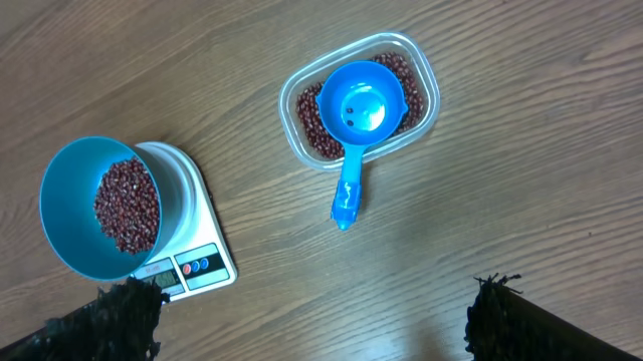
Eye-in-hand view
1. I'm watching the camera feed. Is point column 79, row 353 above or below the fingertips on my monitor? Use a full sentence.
In the frame, point column 79, row 353 is below the fingertips.
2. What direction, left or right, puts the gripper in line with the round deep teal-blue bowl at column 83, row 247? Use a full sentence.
Horizontally, the round deep teal-blue bowl at column 83, row 247 is offset from the gripper to the left.
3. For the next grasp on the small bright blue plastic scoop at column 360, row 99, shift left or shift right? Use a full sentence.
Compared with the jaws, the small bright blue plastic scoop at column 360, row 99 is off to the right.
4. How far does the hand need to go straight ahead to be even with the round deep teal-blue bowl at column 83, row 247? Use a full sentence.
Projected onto the approach axis, the distance from the fingertips to the round deep teal-blue bowl at column 83, row 247 comes to 26 cm.
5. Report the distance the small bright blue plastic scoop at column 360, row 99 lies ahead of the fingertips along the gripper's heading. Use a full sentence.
Projected onto the approach axis, the distance from the fingertips to the small bright blue plastic scoop at column 360, row 99 comes to 30 cm.
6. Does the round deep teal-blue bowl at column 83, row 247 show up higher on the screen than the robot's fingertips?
Yes.
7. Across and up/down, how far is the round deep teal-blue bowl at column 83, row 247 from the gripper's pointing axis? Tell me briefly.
You'd move 30 cm to the left and 18 cm down.
